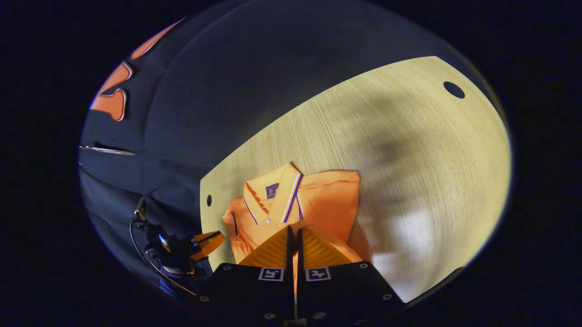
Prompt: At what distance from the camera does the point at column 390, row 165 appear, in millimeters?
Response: 170mm, roughly.

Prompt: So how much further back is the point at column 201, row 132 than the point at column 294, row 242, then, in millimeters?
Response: That's about 214mm.

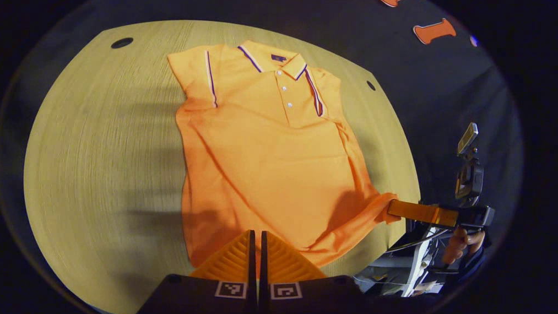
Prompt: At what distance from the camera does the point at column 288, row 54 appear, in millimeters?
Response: 391mm, roughly.

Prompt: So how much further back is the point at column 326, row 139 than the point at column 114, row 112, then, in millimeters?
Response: That's about 169mm.

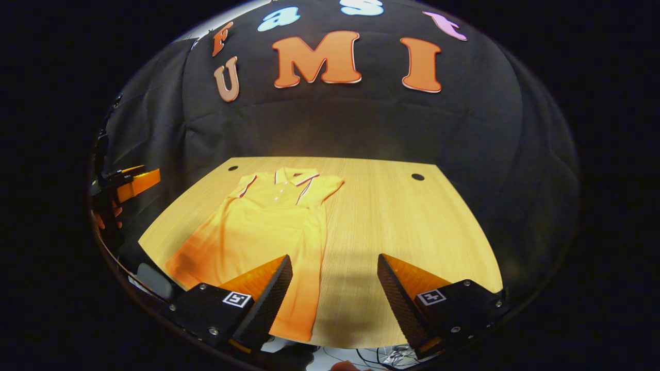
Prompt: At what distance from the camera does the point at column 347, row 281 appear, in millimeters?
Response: 253mm, roughly.

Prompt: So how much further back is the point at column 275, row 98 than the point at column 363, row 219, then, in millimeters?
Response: That's about 170mm.

